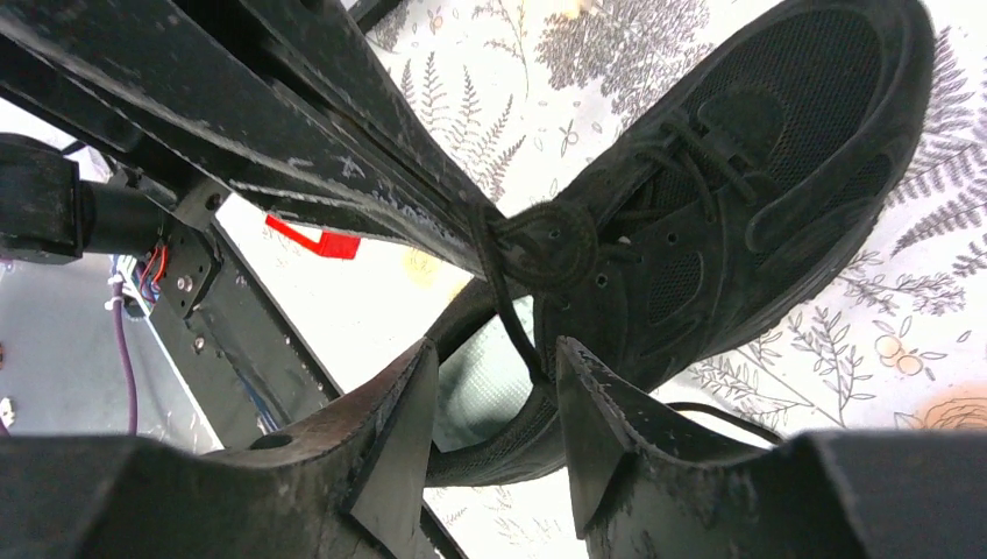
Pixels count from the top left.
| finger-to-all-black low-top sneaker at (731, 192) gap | 0.102 meters |
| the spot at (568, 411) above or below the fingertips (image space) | below |
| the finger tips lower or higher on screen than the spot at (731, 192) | lower |
